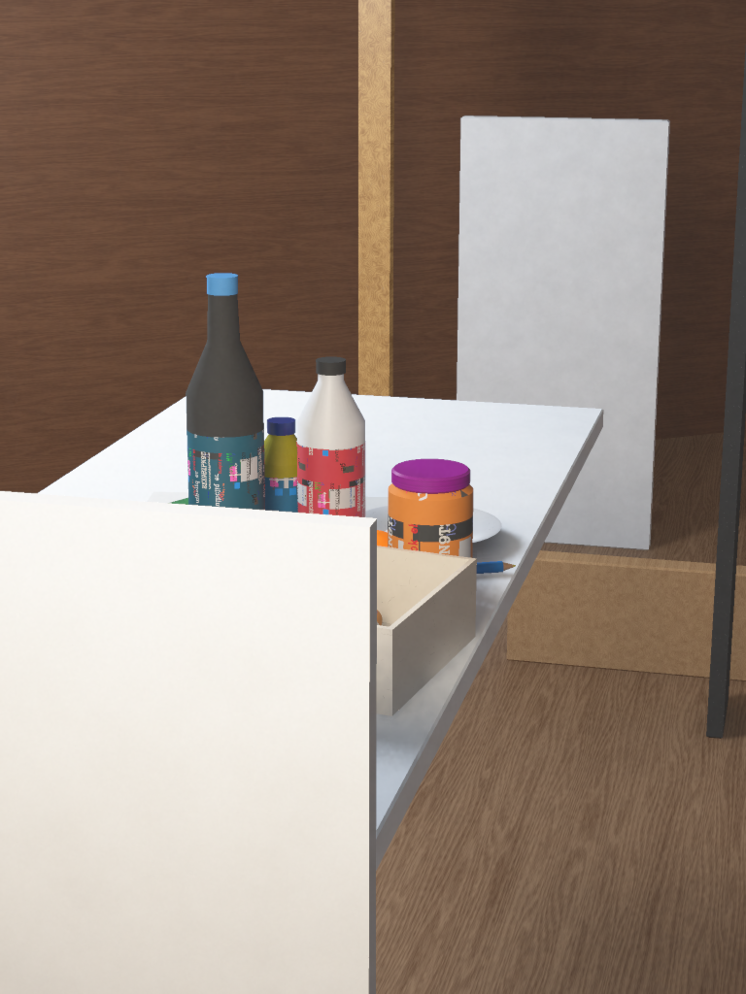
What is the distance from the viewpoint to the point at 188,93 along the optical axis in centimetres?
475.0

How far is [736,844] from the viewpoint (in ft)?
9.83

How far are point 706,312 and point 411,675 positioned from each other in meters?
4.20

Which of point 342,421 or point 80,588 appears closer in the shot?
point 80,588

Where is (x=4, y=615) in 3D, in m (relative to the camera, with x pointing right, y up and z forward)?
(-0.249, -0.080, 1.232)

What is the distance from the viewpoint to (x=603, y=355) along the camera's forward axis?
4.41 meters

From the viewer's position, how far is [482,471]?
2214 millimetres

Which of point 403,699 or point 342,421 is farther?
point 342,421

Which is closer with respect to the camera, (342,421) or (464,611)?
(464,611)

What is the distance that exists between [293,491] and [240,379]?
0.572ft

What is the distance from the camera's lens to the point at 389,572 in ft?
5.49

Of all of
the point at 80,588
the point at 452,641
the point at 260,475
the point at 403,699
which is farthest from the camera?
the point at 260,475

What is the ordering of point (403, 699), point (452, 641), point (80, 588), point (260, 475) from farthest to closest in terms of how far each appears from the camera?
point (260, 475) → point (452, 641) → point (403, 699) → point (80, 588)

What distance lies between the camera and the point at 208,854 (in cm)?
124.5

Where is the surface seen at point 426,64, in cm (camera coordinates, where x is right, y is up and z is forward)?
(14.7, 118.3, 498.4)

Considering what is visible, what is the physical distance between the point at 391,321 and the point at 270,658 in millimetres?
3282

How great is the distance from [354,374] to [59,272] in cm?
89.2

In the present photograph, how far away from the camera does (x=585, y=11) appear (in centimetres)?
512.5

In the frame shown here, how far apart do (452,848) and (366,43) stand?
2062 millimetres

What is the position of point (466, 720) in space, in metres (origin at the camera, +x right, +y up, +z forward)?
(0.179, -0.429, 3.491)

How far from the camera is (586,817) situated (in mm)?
3092

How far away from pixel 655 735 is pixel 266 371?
197.5cm

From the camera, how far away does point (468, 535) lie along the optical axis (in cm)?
169.1
